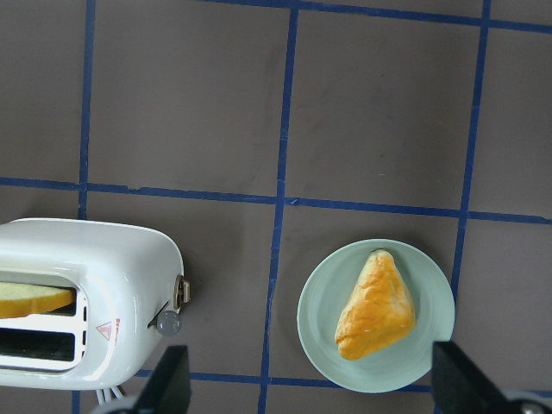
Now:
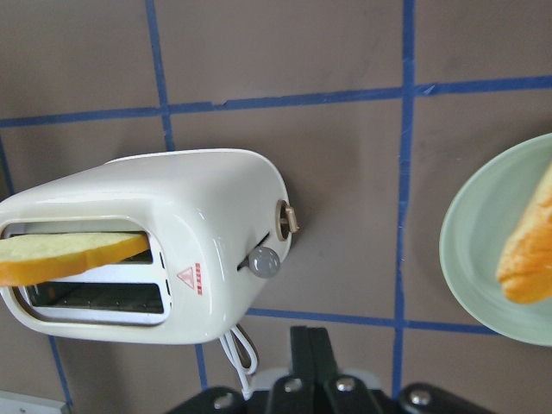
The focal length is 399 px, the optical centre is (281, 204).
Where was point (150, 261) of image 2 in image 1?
[72, 314]
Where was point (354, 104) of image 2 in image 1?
[243, 204]
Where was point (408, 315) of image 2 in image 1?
[271, 372]
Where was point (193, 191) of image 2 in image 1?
[120, 259]
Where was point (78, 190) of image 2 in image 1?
[15, 250]
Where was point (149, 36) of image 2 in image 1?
[81, 128]
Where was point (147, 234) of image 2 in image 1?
[76, 290]
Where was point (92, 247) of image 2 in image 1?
[34, 297]
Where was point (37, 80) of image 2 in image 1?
out of view
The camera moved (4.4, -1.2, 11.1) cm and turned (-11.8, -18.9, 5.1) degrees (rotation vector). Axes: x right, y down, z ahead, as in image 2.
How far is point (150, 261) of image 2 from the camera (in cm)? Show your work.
In image 1: (72, 314)
Lens distortion: small
Corrected for the turn = (72, 314) rotated by (11.8, 18.9, -5.1) degrees = (230, 232)
Shift in x = 230 - 150 = 80 px
Pixels from centre = 230 - 281 = -51 px
Depth = (focal length × move right - pixels from centre × move ahead) / shift = (399 × 4.4 - (-51) × 11.1) / 80 = (1755.6 - (-566.1)) / 80 = 2321.7 / 80 = 29.0 cm
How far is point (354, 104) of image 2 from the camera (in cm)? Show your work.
In image 1: (243, 204)
Lens distortion: small
Corrected for the turn = (243, 204) rotated by (11.8, 18.9, -5.1) degrees = (374, 116)
Shift in x = 374 - 354 = 20 px
Pixels from centre = 374 - 281 = 93 px
Depth = (focal length × move right - pixels from centre × move ahead) / shift = (399 × 4.4 - 93 × 11.1) / 20 = (1755.6 - 1032.3) / 20 = 723.3 / 20 = 36.2 cm
